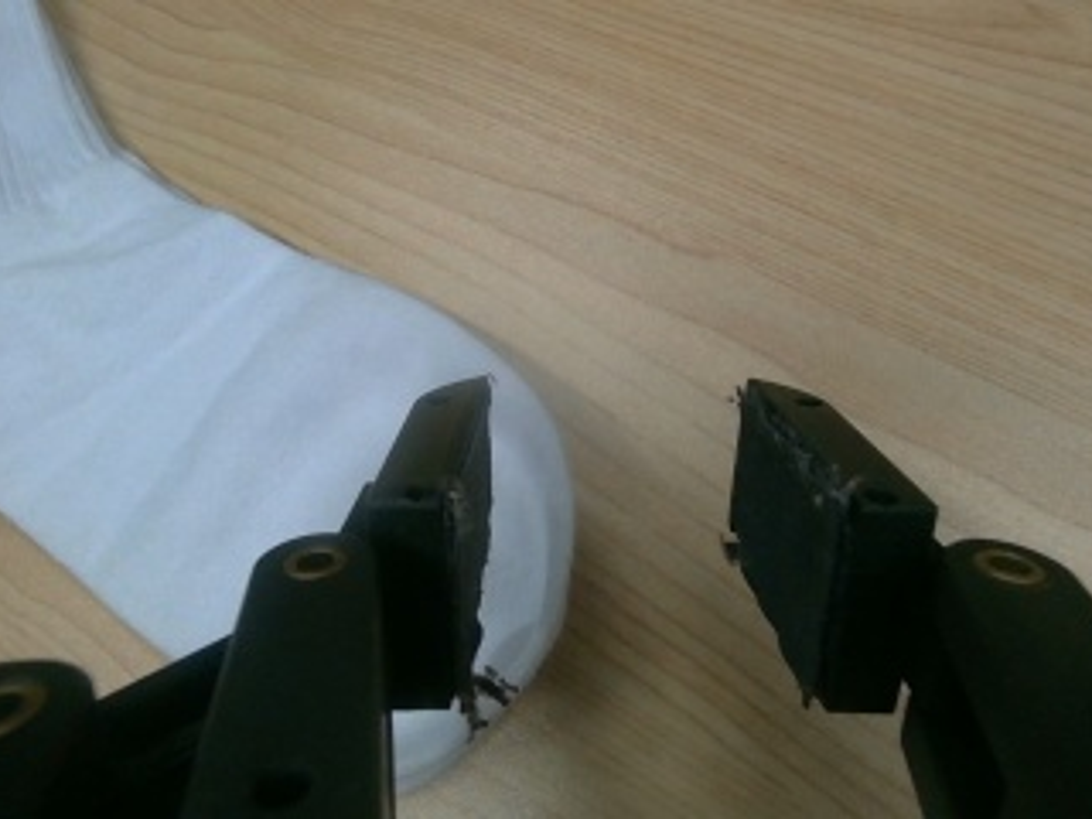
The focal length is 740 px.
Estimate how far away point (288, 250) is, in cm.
17.7
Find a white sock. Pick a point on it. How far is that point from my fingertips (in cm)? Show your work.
Where the fingertips would meet: pixel (599, 466), depth: about 11.2 cm
White sock: pixel (151, 380), depth: about 16.8 cm
Ahead = object depth - fingertip depth = 16.8 - 11.2 = 5.6 cm
Right of the fingertips: about -9.7 cm
Down from the fingertips: about -1.5 cm
Distance = sqrt(ahead^2 + right^2 + down^2) = sqrt(5.6^2 + (-9.7)^2 + (-1.5)^2) = 11.3 cm
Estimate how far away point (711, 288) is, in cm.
16.1
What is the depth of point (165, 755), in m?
0.061
